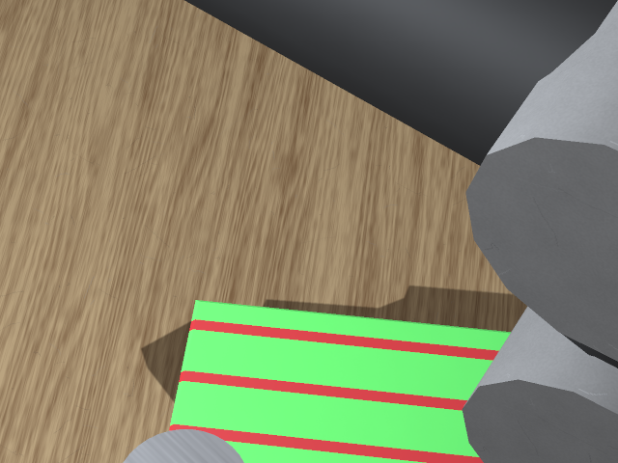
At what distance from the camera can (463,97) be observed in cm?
41.7

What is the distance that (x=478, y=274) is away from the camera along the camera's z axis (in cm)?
154.8

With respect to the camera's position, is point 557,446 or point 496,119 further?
point 557,446

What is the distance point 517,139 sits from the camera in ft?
1.249

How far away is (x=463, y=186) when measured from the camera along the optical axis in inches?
63.51

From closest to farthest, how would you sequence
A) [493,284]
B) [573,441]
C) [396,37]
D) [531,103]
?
[531,103], [396,37], [573,441], [493,284]

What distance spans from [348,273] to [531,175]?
116.8cm

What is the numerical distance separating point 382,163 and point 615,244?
124.9 centimetres

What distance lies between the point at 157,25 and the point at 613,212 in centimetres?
141.7

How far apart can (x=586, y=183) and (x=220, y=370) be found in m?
0.357

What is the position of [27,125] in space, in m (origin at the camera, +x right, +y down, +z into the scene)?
(-0.304, -0.114, 1.668)

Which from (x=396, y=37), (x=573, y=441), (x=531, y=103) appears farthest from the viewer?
(x=573, y=441)

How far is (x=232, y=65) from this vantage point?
5.632 feet

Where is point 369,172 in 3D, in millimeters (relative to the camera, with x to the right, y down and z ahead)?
(64, -62, 1626)

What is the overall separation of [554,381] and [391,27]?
0.375 ft

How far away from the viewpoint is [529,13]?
16.05 inches

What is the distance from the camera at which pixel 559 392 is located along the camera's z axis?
0.450 m

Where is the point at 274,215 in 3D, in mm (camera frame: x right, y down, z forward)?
(-35, -16, 1594)

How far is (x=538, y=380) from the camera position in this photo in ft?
1.490

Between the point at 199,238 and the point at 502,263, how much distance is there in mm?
1170

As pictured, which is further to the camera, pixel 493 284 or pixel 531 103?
pixel 493 284

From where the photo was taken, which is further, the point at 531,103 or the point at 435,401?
the point at 435,401

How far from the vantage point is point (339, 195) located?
1608mm
